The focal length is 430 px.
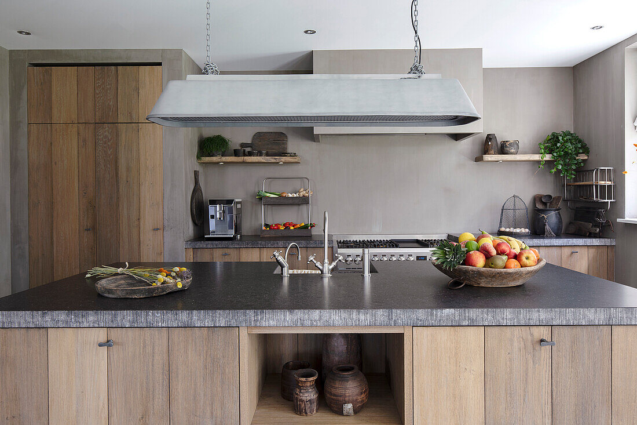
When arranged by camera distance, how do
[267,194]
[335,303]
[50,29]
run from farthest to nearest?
[267,194], [50,29], [335,303]

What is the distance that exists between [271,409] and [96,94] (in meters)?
3.30

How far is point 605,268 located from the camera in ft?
12.8

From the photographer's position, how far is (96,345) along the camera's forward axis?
5.26ft

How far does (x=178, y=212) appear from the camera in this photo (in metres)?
3.89

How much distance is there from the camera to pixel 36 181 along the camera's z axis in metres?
3.89

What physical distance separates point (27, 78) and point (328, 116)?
3.31m

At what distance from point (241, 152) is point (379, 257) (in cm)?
175

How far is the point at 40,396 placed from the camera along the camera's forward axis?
1.59 meters

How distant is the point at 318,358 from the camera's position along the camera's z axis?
2.10 m

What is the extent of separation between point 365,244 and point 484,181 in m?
1.51

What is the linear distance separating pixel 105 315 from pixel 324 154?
3.22 metres

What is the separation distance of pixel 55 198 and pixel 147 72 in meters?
1.41

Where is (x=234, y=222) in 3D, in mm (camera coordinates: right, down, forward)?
(-801, 99, 4094)

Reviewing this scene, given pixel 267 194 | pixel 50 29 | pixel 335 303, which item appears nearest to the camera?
pixel 335 303

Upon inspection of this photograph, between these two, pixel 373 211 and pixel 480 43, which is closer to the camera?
pixel 480 43

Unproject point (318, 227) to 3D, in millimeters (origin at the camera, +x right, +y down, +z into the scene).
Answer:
(-3, 160, 4566)

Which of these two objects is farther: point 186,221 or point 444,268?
point 186,221

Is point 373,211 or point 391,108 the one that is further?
point 373,211

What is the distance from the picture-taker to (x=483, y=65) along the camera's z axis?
4.41 meters

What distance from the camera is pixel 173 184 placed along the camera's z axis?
3.88m

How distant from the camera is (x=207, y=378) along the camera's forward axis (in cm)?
160

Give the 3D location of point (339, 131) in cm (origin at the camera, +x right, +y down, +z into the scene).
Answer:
(19, -75, 398)
